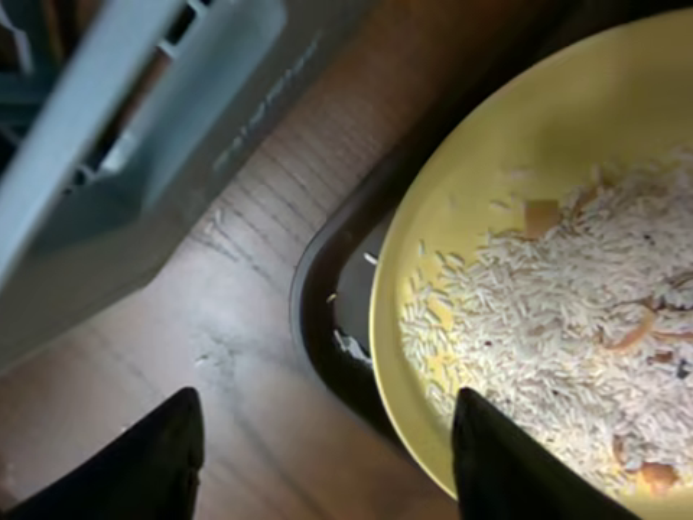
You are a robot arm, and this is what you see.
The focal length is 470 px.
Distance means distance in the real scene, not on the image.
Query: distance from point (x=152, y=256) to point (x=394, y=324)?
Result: 8.9 cm
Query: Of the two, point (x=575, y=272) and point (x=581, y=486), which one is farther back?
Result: Point (x=575, y=272)
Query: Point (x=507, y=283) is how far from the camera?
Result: 16.7 cm
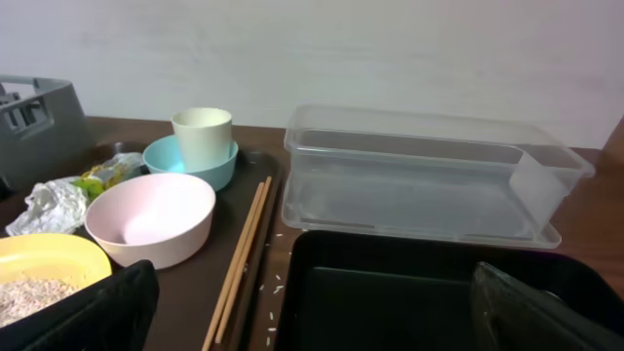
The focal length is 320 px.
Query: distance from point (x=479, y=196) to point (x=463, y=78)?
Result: 29.2 cm
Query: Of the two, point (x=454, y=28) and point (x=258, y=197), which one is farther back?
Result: Point (x=454, y=28)
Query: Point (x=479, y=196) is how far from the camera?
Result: 34.2 cm
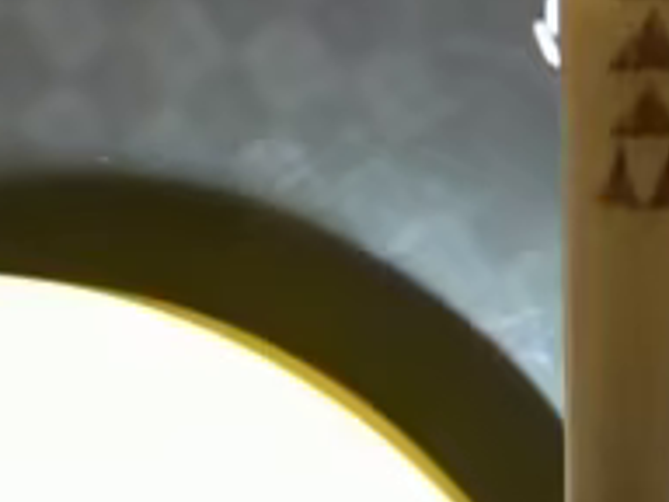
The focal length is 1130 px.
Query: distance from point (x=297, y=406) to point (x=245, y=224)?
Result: 3.0 cm
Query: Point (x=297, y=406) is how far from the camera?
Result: 18.4 cm
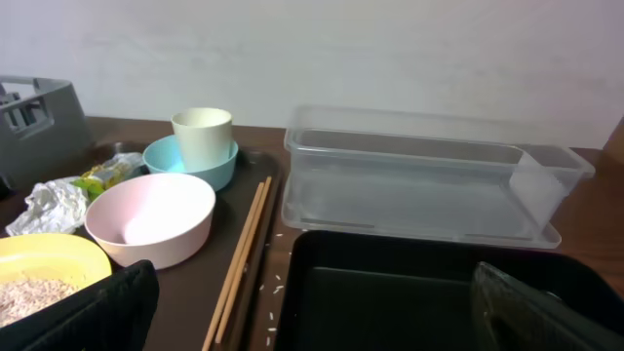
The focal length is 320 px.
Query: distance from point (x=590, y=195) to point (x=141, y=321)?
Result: 60.1 cm
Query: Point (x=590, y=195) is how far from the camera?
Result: 46.7 cm
